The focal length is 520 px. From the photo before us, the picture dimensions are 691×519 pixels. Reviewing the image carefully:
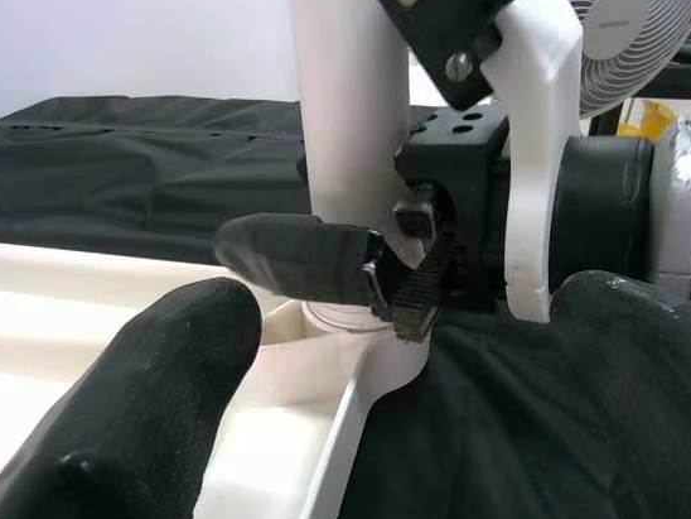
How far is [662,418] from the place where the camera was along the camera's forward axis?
0.07m

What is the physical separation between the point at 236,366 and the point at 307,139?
103mm

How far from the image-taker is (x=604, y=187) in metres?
0.12

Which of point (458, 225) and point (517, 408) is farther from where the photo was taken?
point (517, 408)

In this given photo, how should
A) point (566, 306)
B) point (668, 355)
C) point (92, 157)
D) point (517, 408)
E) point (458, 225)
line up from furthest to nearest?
point (92, 157), point (517, 408), point (458, 225), point (566, 306), point (668, 355)

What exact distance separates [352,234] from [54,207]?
27.5cm

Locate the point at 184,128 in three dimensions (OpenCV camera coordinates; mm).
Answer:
(-139, -113, 448)

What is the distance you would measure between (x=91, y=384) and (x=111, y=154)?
1.246ft

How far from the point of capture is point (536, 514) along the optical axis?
15.5 centimetres

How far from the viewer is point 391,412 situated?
0.20 metres

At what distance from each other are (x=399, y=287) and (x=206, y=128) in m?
0.35

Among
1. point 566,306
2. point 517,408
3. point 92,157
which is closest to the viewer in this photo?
point 566,306

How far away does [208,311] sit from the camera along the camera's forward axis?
8.2 cm

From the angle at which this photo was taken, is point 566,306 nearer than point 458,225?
Yes

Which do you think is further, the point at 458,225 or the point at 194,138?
the point at 194,138

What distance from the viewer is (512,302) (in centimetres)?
13.7

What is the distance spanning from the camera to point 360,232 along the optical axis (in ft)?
0.45

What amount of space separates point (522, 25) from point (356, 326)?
110 millimetres

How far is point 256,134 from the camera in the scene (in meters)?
0.42

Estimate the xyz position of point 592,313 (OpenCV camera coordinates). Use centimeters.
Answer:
(4.2, 0.9, 8.6)

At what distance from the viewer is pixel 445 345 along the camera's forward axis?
0.23m

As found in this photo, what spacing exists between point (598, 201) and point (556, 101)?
0.087 ft

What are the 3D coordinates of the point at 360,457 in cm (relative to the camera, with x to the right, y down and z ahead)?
(0.5, 7.0, 17.8)
